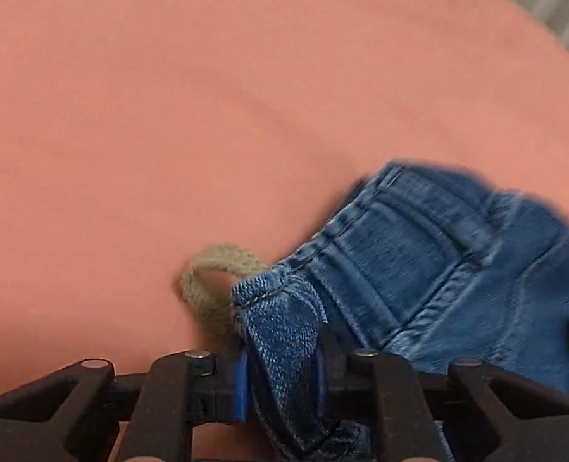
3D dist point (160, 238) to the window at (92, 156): Can't see any window
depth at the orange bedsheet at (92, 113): 8.0 inches
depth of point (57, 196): 6.8 inches
